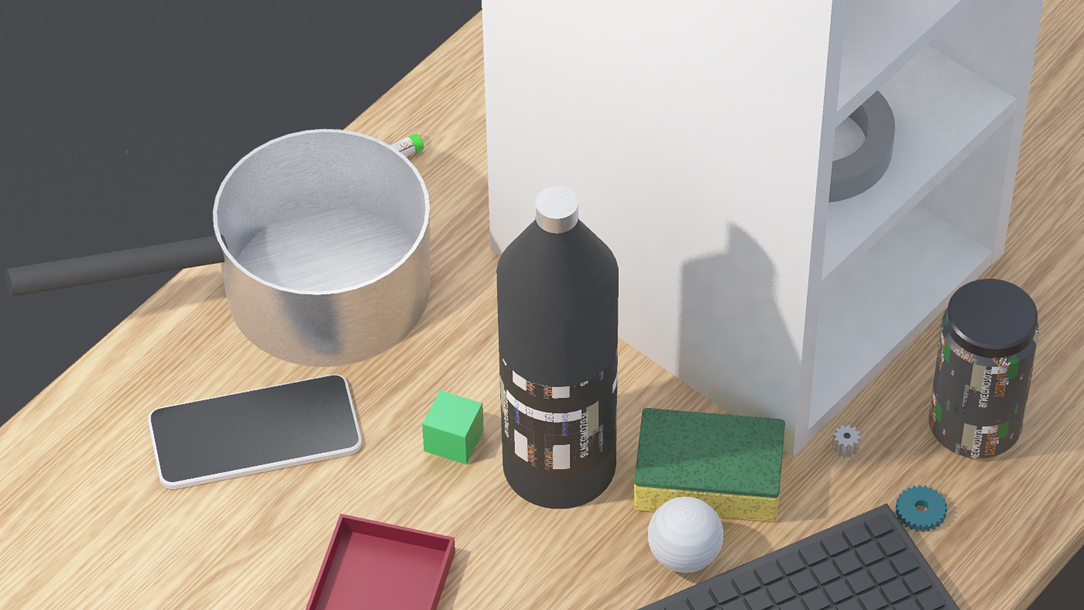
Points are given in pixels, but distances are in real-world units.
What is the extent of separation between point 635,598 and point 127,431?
424 millimetres

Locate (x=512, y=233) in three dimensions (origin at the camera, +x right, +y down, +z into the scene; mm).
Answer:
(-24, -57, 2631)

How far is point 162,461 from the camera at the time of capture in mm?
2532

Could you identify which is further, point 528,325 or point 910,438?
point 910,438

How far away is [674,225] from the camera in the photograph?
2452mm

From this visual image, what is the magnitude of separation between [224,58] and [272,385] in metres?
1.267

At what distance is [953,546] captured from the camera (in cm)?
248.6

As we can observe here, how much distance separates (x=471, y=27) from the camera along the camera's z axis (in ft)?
9.274

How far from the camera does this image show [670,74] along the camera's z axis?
232.9cm

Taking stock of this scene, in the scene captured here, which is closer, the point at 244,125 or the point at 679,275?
the point at 679,275

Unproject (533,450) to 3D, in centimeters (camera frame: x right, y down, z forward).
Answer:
(-0.7, 10.9, 245.9)

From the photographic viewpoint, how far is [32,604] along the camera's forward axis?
2.461 meters

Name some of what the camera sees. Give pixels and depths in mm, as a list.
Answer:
- phone (254, 431): 2550 mm
- pot (298, 249): 2669 mm

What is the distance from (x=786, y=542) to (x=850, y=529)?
0.051 meters

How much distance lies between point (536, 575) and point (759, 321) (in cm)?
25.5

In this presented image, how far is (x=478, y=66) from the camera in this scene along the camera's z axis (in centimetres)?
279.8

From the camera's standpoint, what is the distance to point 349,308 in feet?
8.343

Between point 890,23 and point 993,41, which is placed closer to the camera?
point 890,23
